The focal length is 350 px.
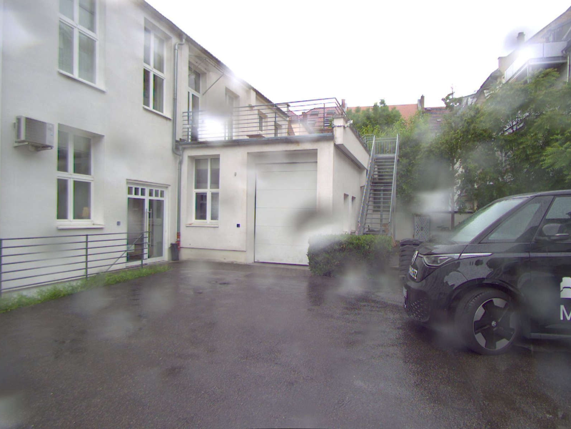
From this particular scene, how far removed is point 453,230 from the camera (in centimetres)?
410

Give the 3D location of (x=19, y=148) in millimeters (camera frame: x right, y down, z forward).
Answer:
(-5801, -1379, 7733)

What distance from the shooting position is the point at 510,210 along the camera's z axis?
4.07 meters

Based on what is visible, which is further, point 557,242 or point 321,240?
point 321,240

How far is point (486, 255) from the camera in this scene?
4.09 metres

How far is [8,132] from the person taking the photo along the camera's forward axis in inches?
296

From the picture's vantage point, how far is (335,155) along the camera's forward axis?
11433 millimetres

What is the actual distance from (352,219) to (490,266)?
11.2 meters

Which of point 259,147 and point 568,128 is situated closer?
point 259,147

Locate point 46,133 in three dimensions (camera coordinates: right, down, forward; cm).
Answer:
(-533, -173, 792)

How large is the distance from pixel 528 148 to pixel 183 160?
44.1 ft

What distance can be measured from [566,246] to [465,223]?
1.05 m

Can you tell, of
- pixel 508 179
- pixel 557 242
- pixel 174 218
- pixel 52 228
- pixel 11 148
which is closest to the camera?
pixel 557 242

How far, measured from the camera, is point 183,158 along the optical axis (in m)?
12.6

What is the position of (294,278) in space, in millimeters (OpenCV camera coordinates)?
(309, 2085, 11862)

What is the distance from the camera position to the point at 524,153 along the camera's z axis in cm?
1420

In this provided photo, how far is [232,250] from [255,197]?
6.47 ft

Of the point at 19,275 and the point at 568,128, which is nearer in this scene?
the point at 19,275

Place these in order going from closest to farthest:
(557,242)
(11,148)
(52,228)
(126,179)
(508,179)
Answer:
(557,242) < (11,148) < (52,228) < (126,179) < (508,179)

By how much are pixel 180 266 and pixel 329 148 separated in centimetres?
662

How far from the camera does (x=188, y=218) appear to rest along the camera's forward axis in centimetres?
1289

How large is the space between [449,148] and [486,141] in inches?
75.8

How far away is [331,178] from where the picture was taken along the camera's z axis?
1092 cm
